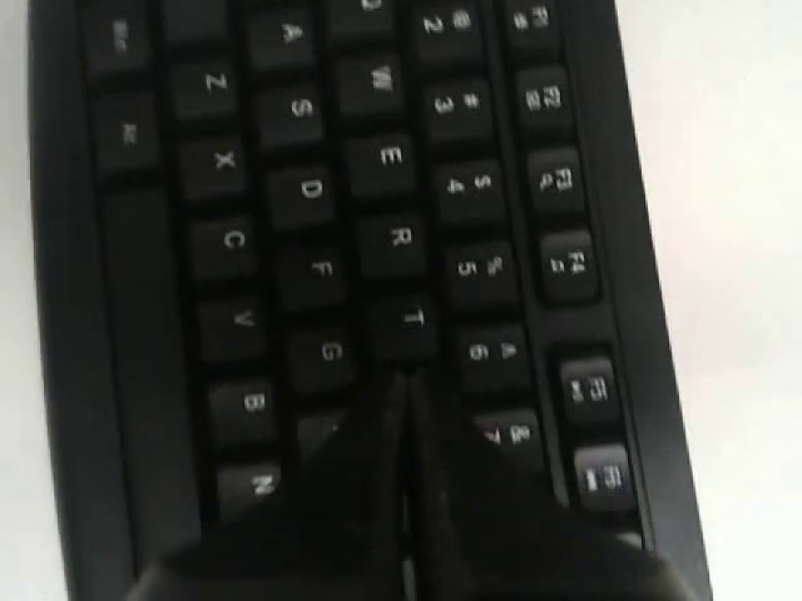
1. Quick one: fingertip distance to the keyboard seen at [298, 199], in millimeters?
59
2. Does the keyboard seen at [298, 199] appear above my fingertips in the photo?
yes
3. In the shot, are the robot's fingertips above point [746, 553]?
yes
